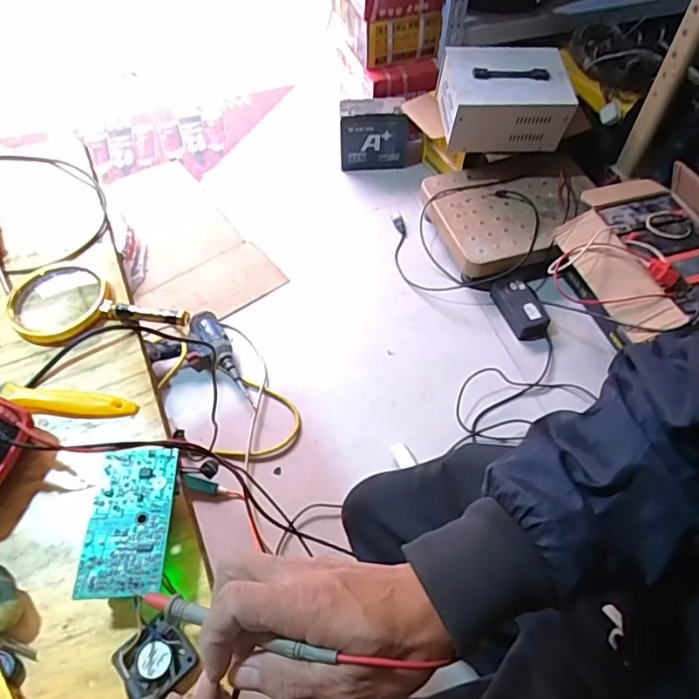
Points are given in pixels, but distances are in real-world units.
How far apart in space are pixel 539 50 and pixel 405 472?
99.8cm

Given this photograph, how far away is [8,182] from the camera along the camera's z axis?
0.649 m

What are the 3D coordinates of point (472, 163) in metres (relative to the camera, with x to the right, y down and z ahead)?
(0.299, -0.451, 1.278)

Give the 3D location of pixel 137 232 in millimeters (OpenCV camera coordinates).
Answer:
(-512, -283, 1273)

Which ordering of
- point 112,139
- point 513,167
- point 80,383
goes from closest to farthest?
1. point 80,383
2. point 513,167
3. point 112,139

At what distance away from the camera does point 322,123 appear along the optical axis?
5.137ft

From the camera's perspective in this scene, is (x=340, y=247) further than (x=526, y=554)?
Yes

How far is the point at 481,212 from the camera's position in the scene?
1.223 meters

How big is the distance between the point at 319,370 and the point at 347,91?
0.904 metres

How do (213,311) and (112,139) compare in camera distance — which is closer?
(213,311)

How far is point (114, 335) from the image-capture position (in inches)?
19.03

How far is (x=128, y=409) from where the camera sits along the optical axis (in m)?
0.442

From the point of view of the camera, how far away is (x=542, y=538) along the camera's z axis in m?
0.306

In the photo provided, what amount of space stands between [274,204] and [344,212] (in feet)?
0.617

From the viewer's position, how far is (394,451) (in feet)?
3.159

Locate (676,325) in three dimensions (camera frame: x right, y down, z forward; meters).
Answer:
(0.572, -0.042, 0.922)

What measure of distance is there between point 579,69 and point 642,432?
1.213m

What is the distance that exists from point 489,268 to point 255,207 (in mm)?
627

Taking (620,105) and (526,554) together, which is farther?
(620,105)

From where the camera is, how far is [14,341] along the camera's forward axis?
48.3 cm

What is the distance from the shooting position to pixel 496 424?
0.993 m

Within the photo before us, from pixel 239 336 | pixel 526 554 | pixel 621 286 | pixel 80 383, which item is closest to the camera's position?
pixel 526 554

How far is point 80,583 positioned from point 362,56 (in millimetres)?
1350
